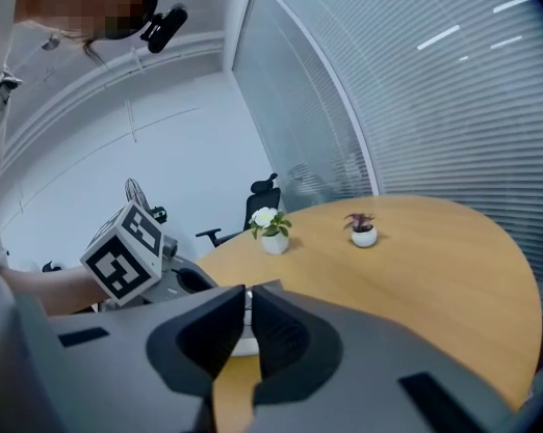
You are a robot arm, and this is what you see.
Need depth of pixel x=243, y=62 from the camera.
A: 29.5 inches
B: 101.8 inches
C: 44.6 inches
D: 67.4 inches
C
In the actual world, pixel x=201, y=221 is how far from pixel x=206, y=174?
A: 21.1 inches
B: 5.9 inches
C: 3.1 inches
D: 11.1 inches
A
How far does pixel x=378, y=232 lie from the point of view of this shot?
A: 27.9 inches
B: 9.2 inches
C: 16.0 inches
C
Work out how far pixel x=236, y=254 is from the camera's viewpoint.
A: 23.4 inches
B: 11.6 inches
A
Quick sanity check: pixel x=210, y=272 more than 30 inches out from the camera?
A: No
B: Yes
A
Estimate depth: pixel x=176, y=193.
A: 124.8 inches
B: 535.4 inches
C: 60.2 inches
D: 258.5 inches
C
depth from camera for pixel x=206, y=174
A: 36.2 inches
B: 63.6 inches
B
